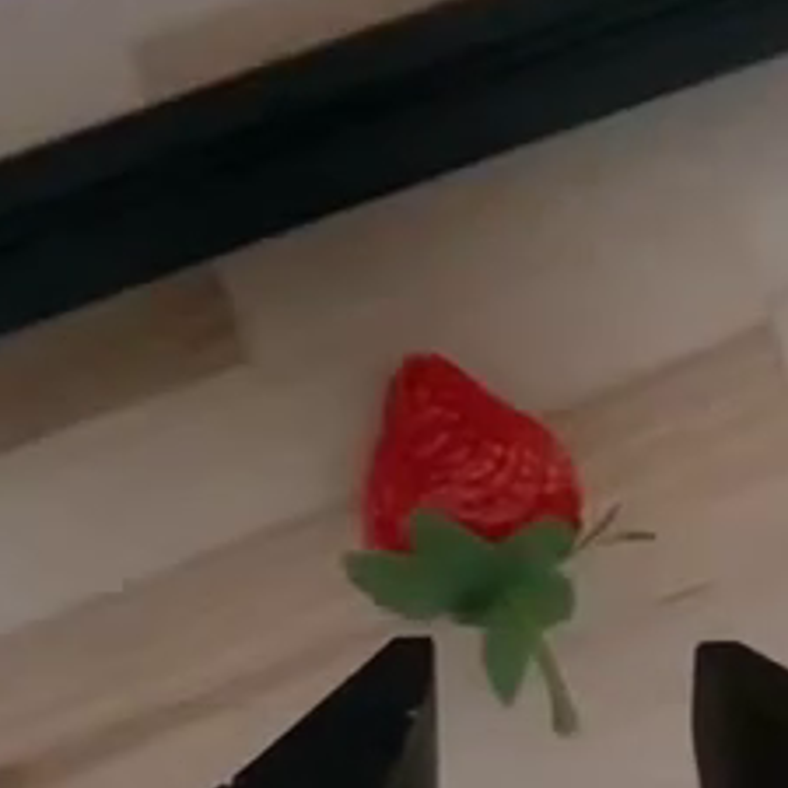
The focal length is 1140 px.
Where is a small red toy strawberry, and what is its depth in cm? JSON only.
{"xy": [471, 481], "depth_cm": 14.8}
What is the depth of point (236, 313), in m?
0.163
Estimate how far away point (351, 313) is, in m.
0.166
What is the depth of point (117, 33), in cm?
15.0
